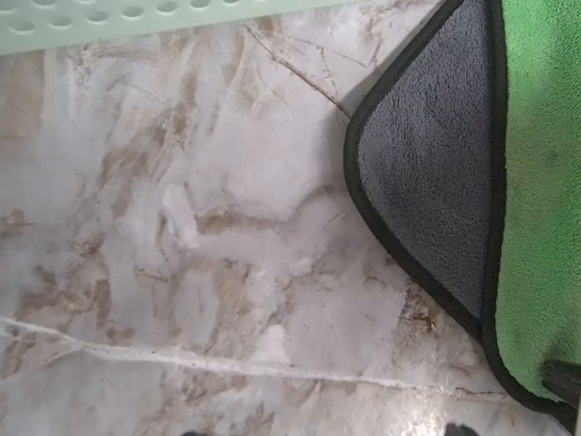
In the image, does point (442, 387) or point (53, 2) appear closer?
point (53, 2)

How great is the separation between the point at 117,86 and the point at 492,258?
20.5cm

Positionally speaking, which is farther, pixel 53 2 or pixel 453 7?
pixel 453 7

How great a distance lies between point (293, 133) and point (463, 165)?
0.095m

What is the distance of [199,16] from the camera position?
20.0cm

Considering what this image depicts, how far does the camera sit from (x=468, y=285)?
0.712ft

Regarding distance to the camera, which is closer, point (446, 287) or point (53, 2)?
point (53, 2)

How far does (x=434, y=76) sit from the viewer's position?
229mm

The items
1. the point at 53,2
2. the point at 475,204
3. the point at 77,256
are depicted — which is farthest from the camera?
the point at 475,204

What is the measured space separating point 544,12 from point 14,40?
26.7 centimetres

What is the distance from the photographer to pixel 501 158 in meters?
0.225

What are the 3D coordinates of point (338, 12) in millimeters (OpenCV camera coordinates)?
(27, -103, 225)

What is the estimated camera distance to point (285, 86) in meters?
0.217

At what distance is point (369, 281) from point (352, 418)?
0.200ft

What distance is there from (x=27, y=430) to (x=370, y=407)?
148 millimetres

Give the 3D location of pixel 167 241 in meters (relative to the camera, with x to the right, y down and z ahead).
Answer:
(-0.055, 0.010, 0.203)

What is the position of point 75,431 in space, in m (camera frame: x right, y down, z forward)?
(-0.089, 0.084, 0.191)

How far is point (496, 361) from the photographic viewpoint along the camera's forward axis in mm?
207

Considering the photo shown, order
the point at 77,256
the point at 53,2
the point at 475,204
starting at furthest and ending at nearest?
the point at 475,204
the point at 77,256
the point at 53,2

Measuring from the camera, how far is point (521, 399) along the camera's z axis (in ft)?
0.674

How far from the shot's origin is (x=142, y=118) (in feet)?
0.682

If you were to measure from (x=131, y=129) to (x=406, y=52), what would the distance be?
0.147m

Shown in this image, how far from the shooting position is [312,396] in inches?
7.96
